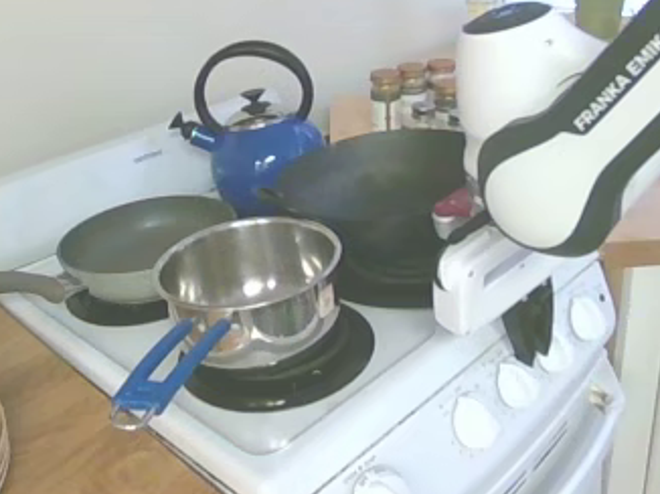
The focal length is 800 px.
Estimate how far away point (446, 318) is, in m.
0.67
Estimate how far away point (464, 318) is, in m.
0.66
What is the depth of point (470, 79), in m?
0.61
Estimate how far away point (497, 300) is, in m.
0.68
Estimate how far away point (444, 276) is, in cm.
64.7
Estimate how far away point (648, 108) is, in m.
0.44
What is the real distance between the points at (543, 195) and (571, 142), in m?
0.04
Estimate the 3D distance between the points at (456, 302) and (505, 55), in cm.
20.7
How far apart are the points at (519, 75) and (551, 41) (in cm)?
3.3
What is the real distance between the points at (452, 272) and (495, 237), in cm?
4.7
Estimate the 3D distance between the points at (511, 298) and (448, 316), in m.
0.06
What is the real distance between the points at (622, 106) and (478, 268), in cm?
23.5
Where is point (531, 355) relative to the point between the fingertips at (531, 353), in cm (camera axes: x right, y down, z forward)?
-0.4, -0.2, -1.5
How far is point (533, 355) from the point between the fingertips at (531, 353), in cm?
1.8
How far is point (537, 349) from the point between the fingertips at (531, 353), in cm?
1.9
